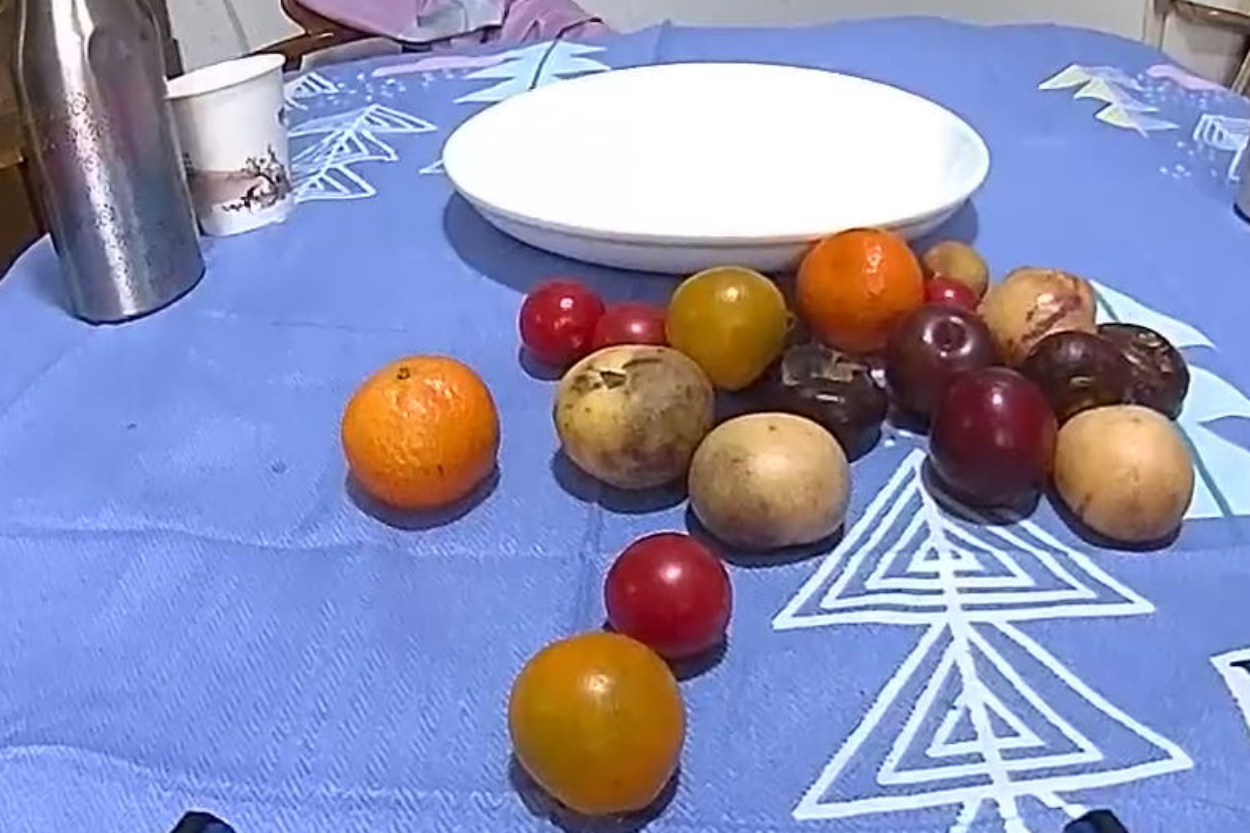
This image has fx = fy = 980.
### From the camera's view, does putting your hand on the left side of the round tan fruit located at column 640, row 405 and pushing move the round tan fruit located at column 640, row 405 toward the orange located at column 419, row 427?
No.

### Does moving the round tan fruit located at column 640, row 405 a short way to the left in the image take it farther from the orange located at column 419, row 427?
No.

